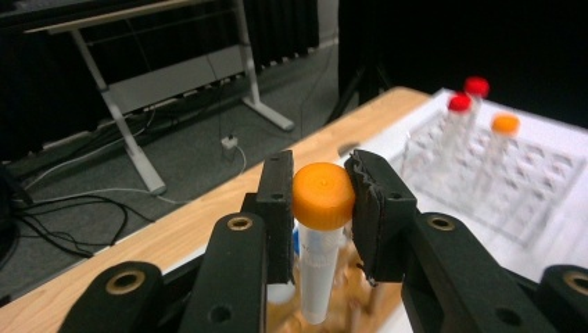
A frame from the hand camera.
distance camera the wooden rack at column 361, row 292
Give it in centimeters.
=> About 26.8 cm
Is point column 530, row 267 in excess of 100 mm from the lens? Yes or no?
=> Yes
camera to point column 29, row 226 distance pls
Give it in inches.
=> About 49.3 in
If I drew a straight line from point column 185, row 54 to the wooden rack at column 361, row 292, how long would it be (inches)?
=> About 73.1 in
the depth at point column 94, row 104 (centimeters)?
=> About 177.1 cm
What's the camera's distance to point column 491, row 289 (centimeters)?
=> About 5.2 cm
